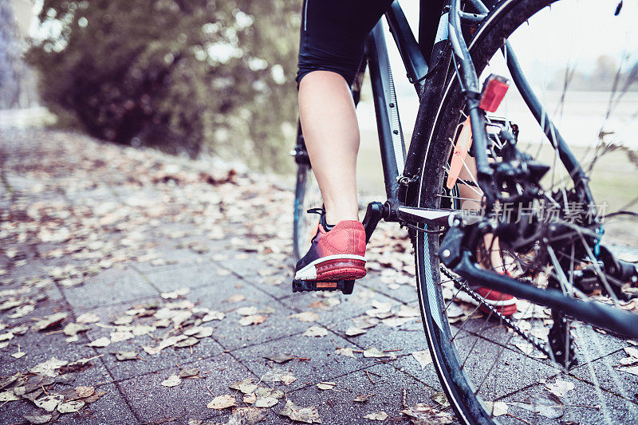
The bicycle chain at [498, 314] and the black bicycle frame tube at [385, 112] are 1.4 feet apart.
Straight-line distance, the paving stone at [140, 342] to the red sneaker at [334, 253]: 1.5 feet.
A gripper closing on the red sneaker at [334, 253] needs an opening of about 0.3 feet.
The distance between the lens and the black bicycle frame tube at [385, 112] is 4.1 feet.
